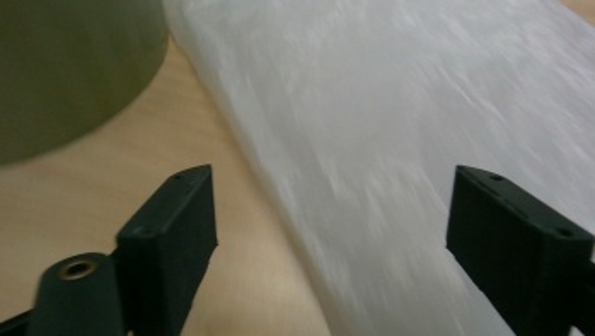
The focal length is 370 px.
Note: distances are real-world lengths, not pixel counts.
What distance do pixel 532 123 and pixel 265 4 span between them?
17.1cm

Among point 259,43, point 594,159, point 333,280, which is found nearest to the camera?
point 333,280

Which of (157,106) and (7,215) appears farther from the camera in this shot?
(157,106)

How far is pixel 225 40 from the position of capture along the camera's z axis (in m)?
0.22

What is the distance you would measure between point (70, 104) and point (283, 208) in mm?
104

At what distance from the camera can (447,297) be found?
0.13 m

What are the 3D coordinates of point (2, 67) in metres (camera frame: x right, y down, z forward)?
(-0.109, -0.037, 0.136)

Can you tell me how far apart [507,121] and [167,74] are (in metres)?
0.18

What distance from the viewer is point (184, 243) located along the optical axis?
0.07 meters

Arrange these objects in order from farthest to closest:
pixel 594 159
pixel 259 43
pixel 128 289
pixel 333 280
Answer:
pixel 259 43
pixel 594 159
pixel 333 280
pixel 128 289

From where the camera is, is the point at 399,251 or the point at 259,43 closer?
the point at 399,251

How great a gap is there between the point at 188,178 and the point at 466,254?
0.231 feet

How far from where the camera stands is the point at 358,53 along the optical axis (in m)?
0.21

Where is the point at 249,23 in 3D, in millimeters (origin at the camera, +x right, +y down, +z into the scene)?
(-29, -88, 226)

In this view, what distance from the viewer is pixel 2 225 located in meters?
0.15

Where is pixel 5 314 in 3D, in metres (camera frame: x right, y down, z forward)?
(-0.101, 0.051, 0.127)

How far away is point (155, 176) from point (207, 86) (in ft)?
0.19

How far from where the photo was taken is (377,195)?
0.16m

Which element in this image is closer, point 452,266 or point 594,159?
point 452,266

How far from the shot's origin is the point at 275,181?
0.16 m

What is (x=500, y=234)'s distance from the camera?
3.09 inches

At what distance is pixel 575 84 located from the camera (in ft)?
0.66

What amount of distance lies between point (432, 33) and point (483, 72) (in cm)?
4.2
